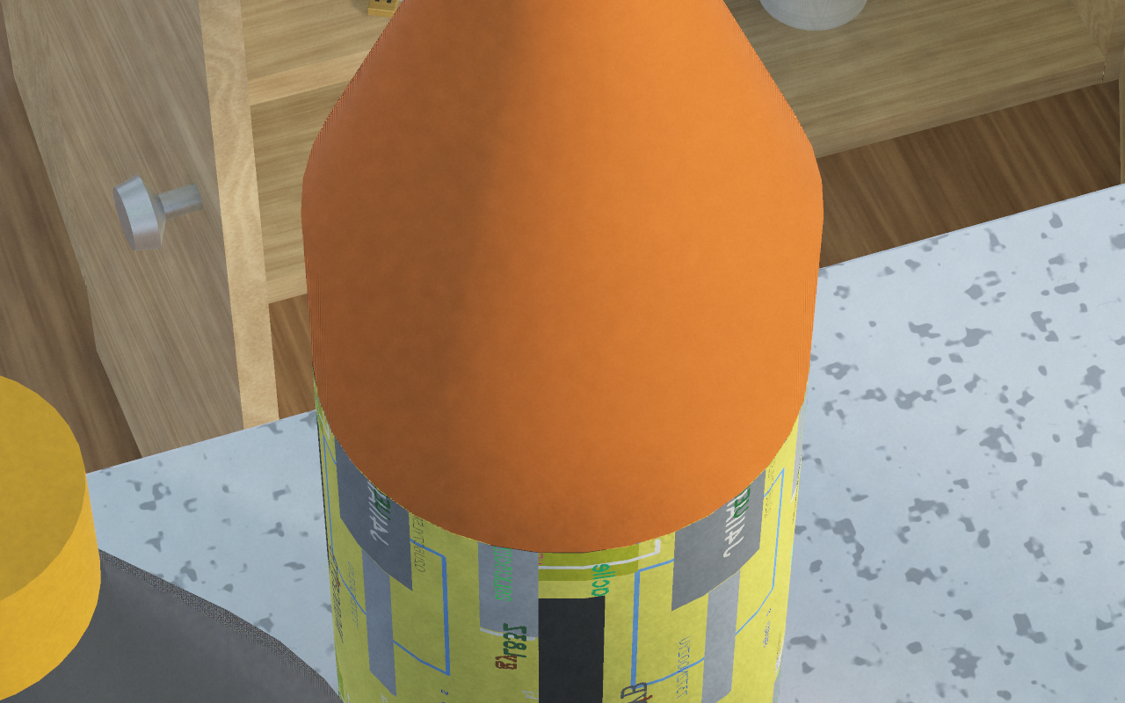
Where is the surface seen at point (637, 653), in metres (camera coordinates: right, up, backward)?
(0.012, -0.046, -0.572)

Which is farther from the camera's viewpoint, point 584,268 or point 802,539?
point 802,539

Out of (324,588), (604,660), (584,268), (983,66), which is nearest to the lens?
(584,268)

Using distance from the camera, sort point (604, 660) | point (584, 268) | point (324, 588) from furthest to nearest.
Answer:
point (324, 588) → point (604, 660) → point (584, 268)

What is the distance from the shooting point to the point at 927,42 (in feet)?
6.070

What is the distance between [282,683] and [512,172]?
0.110 m

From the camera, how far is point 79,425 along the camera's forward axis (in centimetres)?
172.5

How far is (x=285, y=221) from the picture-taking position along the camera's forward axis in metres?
1.778

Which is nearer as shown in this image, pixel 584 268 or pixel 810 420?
pixel 584 268

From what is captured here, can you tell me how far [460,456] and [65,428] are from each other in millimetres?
176

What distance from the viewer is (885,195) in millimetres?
1812

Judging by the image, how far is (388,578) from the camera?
22.50 inches

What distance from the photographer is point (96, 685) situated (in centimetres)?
37.2

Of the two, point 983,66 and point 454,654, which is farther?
point 983,66

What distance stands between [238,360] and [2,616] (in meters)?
1.021

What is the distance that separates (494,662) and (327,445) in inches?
1.67

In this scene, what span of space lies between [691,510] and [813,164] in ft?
0.177

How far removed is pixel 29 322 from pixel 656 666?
3.988 ft

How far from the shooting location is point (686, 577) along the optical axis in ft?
1.843

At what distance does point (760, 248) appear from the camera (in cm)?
52.2

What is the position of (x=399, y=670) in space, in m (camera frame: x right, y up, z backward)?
(-0.026, -0.050, -0.591)

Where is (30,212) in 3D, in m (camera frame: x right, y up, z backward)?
(-0.257, 0.067, -1.803)

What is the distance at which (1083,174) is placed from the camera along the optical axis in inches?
71.67
